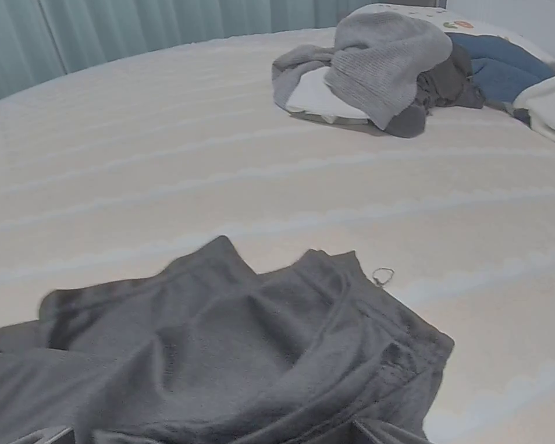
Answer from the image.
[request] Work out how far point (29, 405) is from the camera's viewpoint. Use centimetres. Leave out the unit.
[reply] 8.2
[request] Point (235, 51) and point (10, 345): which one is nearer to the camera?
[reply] point (10, 345)
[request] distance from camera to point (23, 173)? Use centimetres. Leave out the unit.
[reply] 32.0
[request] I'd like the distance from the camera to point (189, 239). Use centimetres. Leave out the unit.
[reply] 21.2
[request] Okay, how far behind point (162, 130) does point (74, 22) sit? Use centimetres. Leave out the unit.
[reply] 71.3
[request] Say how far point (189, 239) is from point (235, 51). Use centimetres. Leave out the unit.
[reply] 73.9
